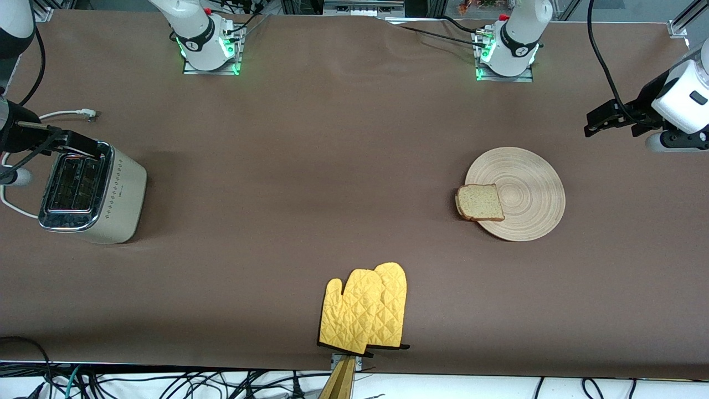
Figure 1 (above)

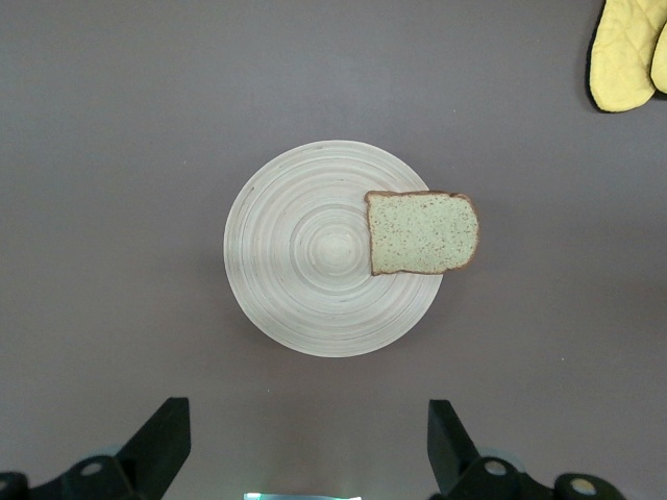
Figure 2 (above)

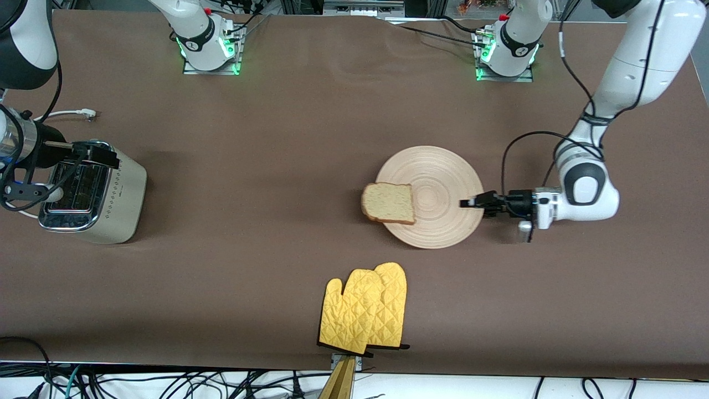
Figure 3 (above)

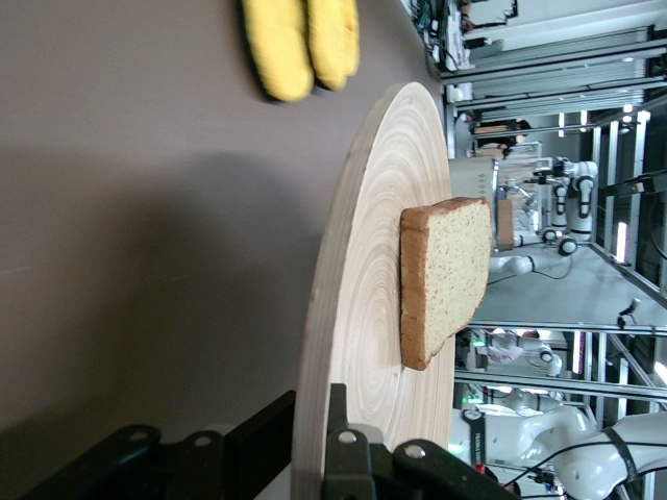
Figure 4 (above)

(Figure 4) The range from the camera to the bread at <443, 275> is 9.4 inches.
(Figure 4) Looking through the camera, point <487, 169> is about 37.9 inches away.
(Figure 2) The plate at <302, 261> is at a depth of 22.6 inches.
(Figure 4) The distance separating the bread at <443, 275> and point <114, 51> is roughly 8.0 inches.
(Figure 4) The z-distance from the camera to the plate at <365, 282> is 7.2 inches.
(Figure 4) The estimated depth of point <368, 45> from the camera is 23.0 inches.
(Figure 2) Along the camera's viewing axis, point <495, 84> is 21.0 inches out.
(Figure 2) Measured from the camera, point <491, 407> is 25.2 inches away.
